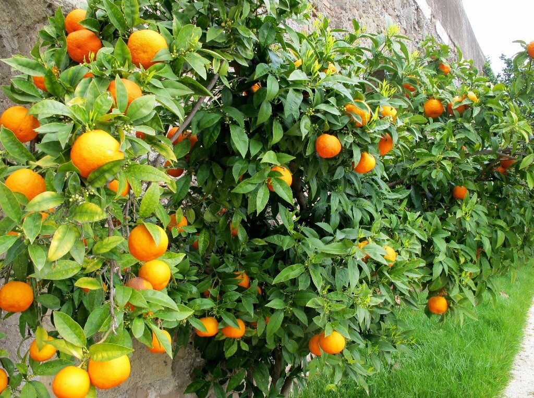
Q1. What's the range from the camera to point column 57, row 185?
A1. 812 mm

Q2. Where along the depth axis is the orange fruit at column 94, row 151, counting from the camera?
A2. 774 mm

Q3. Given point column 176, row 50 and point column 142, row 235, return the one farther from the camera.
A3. point column 176, row 50

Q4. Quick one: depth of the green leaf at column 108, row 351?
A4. 830 mm

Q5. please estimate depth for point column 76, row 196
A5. 813 mm

